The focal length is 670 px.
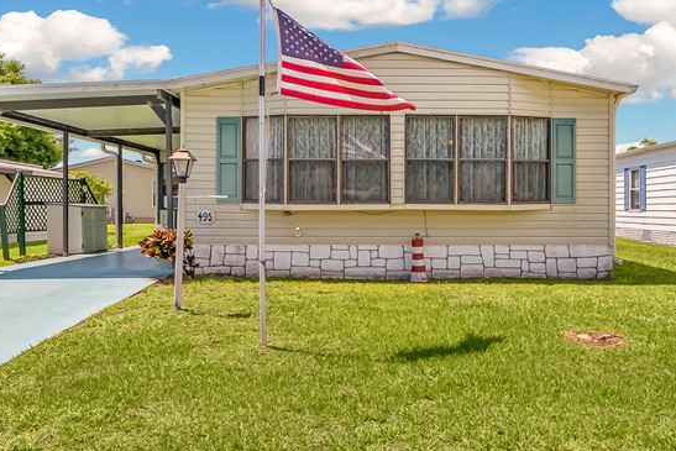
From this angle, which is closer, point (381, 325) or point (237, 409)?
point (237, 409)

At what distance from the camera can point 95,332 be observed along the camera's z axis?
6847 mm

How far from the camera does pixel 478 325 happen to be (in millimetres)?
6978

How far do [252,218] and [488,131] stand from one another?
160 inches

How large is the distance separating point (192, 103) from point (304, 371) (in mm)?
6822

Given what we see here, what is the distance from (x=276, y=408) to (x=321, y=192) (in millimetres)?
6464

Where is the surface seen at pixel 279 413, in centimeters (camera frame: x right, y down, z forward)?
(-38, 125, 454)

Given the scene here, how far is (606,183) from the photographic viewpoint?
1086cm

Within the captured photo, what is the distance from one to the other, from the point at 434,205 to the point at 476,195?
74 cm

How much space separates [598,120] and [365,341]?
22.0 feet

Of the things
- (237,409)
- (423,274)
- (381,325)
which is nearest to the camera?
(237,409)

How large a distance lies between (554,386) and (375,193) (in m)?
6.20

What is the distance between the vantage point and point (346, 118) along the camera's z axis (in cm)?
1072

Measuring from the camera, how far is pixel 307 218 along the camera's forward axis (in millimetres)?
11040

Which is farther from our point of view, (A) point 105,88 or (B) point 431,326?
(A) point 105,88

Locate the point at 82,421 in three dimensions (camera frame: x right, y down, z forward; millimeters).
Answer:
(-1643, 1267, 4483)

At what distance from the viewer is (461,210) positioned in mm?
10679

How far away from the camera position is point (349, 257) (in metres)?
11.0

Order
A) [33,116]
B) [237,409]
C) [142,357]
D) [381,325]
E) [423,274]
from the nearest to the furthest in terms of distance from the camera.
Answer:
1. [237,409]
2. [142,357]
3. [381,325]
4. [423,274]
5. [33,116]

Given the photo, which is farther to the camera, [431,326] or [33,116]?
[33,116]

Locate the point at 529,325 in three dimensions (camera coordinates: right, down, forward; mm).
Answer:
(2017, 1045, 6955)

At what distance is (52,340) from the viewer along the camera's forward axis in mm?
6601

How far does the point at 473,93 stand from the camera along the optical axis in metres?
10.7
